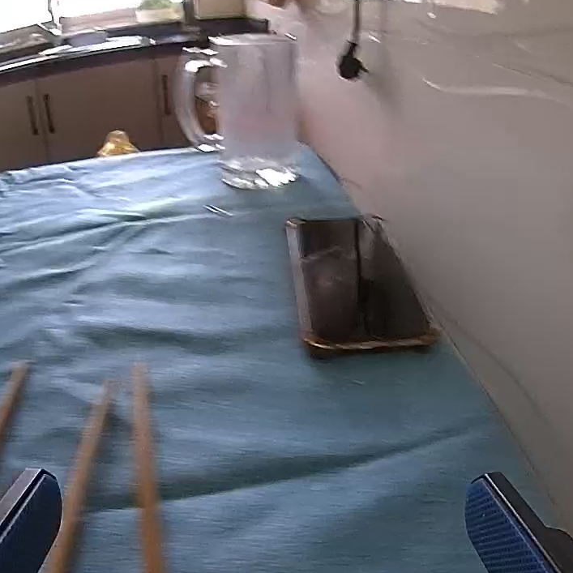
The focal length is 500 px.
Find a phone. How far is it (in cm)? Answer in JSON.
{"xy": [354, 295], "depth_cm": 31.1}
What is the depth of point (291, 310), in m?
0.314
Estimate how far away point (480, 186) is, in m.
0.419
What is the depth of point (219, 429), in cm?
23.6
